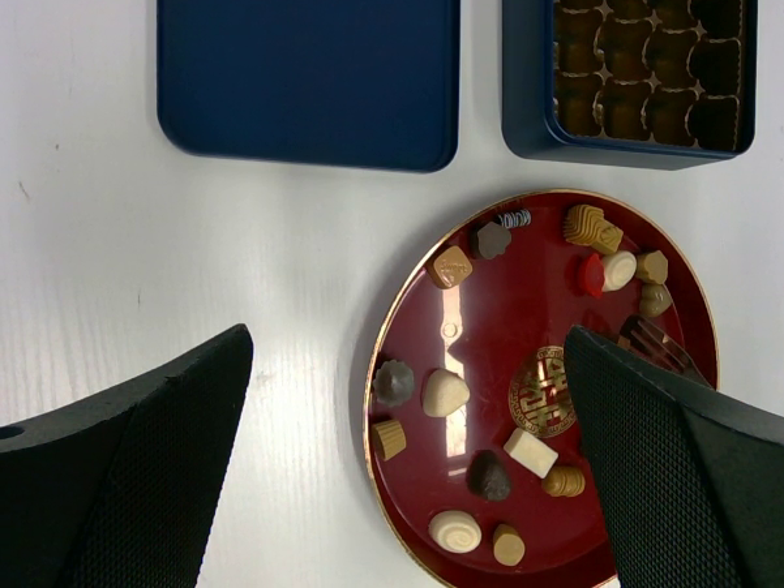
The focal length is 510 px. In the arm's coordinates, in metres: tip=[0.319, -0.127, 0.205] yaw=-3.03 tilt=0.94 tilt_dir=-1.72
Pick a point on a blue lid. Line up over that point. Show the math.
Blue lid: pixel (320, 63)
Where the gripper would land: (308, 310)
Offset right in the picture ≈ 0.006 m
Offset up in the picture ≈ 0.158 m
Picture right, in the arm's axes = (cos(yaw), sin(yaw)) = (cos(-3.03), sin(-3.03)) = (-0.994, -0.111)
Picture up, in the arm's axes = (-sin(yaw), cos(yaw)) = (0.111, -0.994)
Move = offset right · picture right + offset up · picture up = 0.006 · (-0.994, -0.111) + 0.158 · (0.111, -0.994) = (0.012, -0.158) m
New position = tip + move = (0.319, -0.127) + (0.012, -0.158) = (0.331, -0.285) m
Distance to move = √(0.012² + (-0.158)²) = 0.158 m
Lined up already (within 0.02 m)? 0.158 ≥ 0.02, so no
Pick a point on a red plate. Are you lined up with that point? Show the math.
Red plate: pixel (497, 327)
Where the gripper would land: (308, 310)
Offset right in the picture ≈ 0.135 m
Offset up in the picture ≈ -0.015 m
Picture right, in the arm's axes = (cos(yaw), sin(yaw)) = (cos(-3.03), sin(-3.03)) = (-0.994, -0.111)
Picture up, in the arm's axes = (-sin(yaw), cos(yaw)) = (0.111, -0.994)
Move = offset right · picture right + offset up · picture up = 0.135 · (-0.994, -0.111) + (-0.015) · (0.111, -0.994) = (-0.136, 0.000) m
New position = tip + move = (0.319, -0.127) + (-0.136, 0.000) = (0.183, -0.127) m
Distance to move = √((-0.136)² + 0.000²) = 0.136 m
Lined up (within 0.02 m)? 0.136 ≥ 0.02, so no
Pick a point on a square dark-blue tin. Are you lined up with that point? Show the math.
Square dark-blue tin: pixel (630, 56)
Where the gripper would land: (308, 310)
Offset right in the picture ≈ 0.213 m
Offset up in the picture ≈ 0.175 m
Picture right, in the arm's axes = (cos(yaw), sin(yaw)) = (cos(-3.03), sin(-3.03)) = (-0.994, -0.111)
Picture up, in the arm's axes = (-sin(yaw), cos(yaw)) = (0.111, -0.994)
Move = offset right · picture right + offset up · picture up = 0.213 · (-0.994, -0.111) + 0.175 · (0.111, -0.994) = (-0.192, -0.198) m
New position = tip + move = (0.319, -0.127) + (-0.192, -0.198) = (0.127, -0.325) m
Distance to move = √((-0.192)² + (-0.198)²) = 0.276 m
Lined up (within 0.02 m)? 0.276 ≥ 0.02, so no
